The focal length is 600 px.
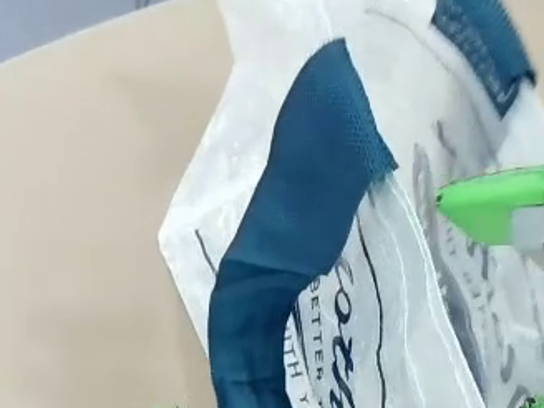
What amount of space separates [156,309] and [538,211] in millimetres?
315

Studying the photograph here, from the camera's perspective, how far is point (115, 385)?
1.228 feet

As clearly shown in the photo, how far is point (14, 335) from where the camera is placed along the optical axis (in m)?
0.38

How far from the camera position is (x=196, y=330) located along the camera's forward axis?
38.7cm

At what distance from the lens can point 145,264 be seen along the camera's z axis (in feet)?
1.30

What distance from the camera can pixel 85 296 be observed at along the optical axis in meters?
0.39

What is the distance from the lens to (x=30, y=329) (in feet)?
1.24

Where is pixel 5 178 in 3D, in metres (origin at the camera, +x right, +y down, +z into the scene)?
(-0.189, -0.022, 0.400)

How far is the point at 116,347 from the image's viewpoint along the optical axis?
38.0 cm

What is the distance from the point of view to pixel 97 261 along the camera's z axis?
0.39 meters

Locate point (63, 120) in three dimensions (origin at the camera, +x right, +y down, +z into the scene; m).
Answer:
(-0.150, -0.062, 0.415)

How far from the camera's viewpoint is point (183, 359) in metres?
0.38

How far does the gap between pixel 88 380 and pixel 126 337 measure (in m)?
0.04

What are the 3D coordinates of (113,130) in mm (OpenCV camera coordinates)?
(-112, -53, 417)
